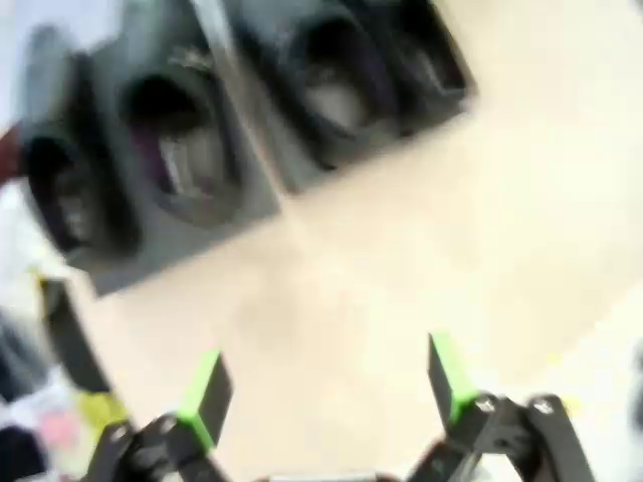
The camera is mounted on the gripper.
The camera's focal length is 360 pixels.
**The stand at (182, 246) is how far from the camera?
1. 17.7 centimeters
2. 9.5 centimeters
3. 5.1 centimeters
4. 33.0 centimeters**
4

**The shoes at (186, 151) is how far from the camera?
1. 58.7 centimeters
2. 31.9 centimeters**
2

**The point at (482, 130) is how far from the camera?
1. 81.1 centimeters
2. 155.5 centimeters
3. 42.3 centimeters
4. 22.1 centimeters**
3

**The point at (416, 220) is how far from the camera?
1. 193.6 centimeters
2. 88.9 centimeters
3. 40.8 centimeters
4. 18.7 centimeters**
3

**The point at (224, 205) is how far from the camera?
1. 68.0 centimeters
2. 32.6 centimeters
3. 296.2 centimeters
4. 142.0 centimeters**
2

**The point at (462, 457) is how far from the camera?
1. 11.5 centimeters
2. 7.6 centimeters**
2

